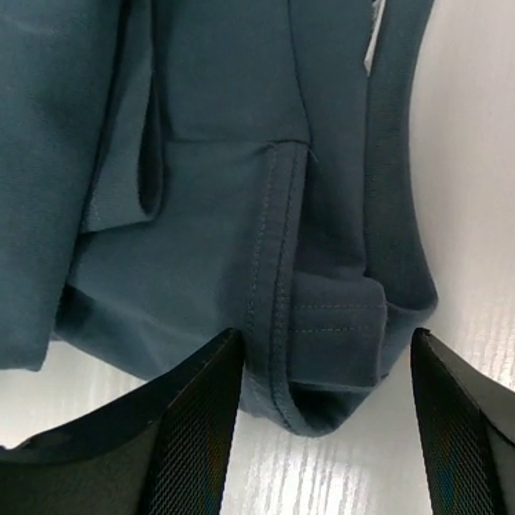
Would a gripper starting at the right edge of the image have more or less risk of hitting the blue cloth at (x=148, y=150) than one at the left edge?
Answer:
less
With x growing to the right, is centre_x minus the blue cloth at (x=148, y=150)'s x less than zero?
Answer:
no
